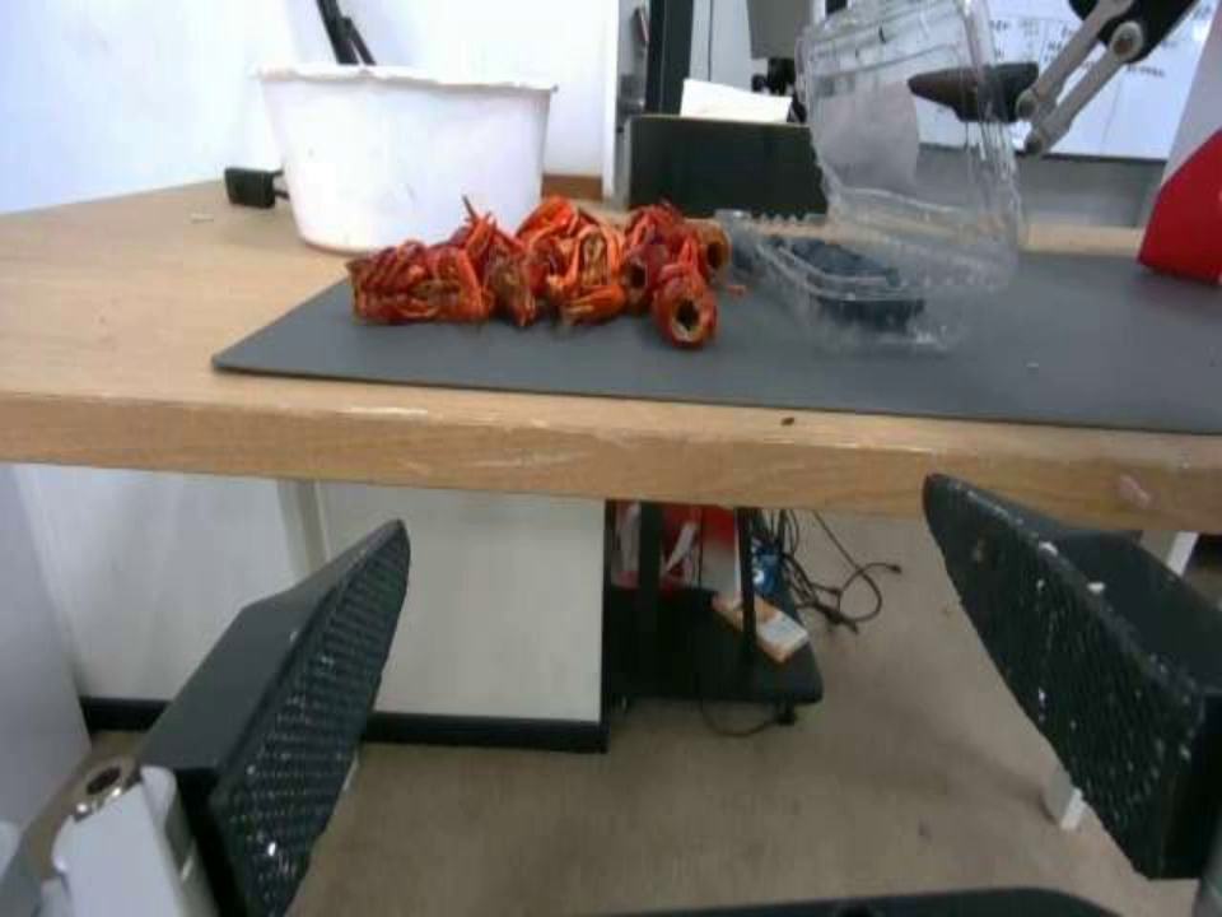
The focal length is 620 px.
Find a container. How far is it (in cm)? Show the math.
Location: (383, 144)
Edge pixels: (282, 155), (541, 166)
Size in the image = √((541 − 282)² + (166 − 155)²) = 259 px
Actual size ≈ 18.4 cm
Depth = focal length × actual size ÷ size in the image = 620 × 18.4 ÷ 259 = 44.0 cm
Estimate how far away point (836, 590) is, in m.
1.618
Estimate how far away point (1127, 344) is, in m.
0.334
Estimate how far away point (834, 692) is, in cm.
134.4
